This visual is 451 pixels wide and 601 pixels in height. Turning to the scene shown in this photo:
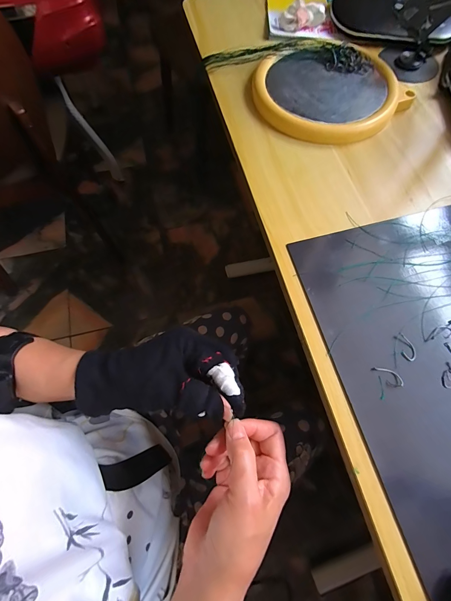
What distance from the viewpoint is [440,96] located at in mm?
383

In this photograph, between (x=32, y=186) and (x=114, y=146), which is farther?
(x=114, y=146)

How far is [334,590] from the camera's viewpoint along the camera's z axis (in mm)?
819

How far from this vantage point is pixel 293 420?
0.52 meters

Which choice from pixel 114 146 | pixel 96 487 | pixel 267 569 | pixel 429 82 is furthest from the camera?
pixel 114 146

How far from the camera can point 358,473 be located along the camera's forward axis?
0.22m

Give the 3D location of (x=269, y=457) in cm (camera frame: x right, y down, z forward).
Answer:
(3.9, 14.0, 26.0)

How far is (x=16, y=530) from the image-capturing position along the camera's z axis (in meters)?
0.20

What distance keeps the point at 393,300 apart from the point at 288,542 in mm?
938

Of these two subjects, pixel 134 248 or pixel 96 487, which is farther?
pixel 134 248

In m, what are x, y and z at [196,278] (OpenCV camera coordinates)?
(-0.118, -0.089, 1.176)

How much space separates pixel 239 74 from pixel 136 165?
116.8 cm

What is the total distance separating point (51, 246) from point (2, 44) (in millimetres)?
721

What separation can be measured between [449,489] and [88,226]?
53.88 inches

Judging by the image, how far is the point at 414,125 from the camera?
36.5cm

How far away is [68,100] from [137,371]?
123.5cm

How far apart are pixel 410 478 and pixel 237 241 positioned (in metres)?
1.10

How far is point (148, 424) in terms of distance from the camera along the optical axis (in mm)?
479

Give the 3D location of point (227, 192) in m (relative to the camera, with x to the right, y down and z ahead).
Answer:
(0.011, -0.506, 1.358)

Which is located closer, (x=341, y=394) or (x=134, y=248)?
(x=341, y=394)

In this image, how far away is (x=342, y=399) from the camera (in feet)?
0.80

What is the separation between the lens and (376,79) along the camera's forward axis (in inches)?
14.77

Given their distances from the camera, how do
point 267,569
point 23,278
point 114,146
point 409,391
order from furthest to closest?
point 114,146 > point 23,278 > point 267,569 > point 409,391
